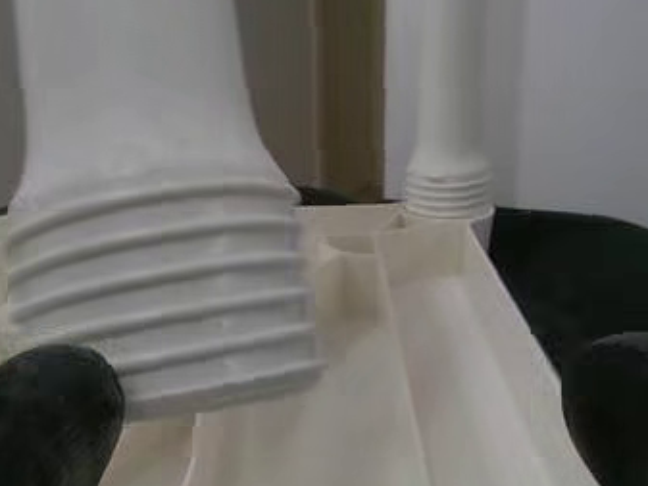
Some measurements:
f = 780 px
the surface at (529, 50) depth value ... 19 inches
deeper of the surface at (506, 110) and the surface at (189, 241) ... the surface at (506, 110)
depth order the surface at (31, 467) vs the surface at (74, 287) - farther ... the surface at (74, 287)
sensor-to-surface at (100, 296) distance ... 4 inches
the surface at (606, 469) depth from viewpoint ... 4 inches
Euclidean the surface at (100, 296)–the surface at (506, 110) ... 16 inches
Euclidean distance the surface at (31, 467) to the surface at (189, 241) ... 2 inches
